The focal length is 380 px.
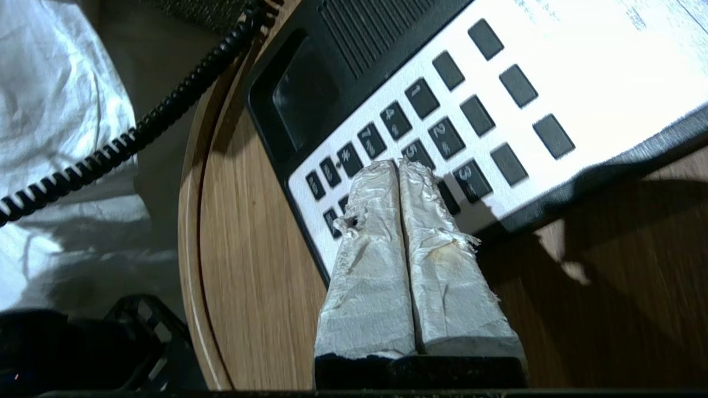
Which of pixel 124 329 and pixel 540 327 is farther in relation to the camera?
pixel 124 329

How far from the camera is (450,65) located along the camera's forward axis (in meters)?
0.15

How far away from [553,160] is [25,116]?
0.47 meters

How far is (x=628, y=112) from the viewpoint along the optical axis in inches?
4.62

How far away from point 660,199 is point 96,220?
0.54 metres

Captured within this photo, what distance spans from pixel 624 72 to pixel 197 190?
288 millimetres

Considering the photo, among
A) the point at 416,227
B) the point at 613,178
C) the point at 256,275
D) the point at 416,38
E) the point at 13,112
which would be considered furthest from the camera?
the point at 13,112

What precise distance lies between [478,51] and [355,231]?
0.307ft

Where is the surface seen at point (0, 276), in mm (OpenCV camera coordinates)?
(-430, 94, 474)

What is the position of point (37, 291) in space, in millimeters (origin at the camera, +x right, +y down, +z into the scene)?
(-398, 116, 487)

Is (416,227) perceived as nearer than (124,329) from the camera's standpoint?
Yes

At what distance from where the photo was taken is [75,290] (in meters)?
0.51

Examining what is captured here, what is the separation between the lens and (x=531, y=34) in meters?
0.13

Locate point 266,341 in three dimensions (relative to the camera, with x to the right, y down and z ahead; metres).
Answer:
(-0.062, 0.099, 0.270)

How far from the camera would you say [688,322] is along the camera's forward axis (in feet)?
0.48

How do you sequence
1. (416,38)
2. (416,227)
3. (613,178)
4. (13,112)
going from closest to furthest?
1. (416,227)
2. (613,178)
3. (416,38)
4. (13,112)

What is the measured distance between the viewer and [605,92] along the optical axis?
12.0 centimetres

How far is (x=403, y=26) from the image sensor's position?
161mm

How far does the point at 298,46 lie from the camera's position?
8.28 inches

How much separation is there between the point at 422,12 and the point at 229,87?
0.18 metres

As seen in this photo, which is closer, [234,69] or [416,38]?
[416,38]

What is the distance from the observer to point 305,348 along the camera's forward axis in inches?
9.74

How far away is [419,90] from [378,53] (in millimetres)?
28
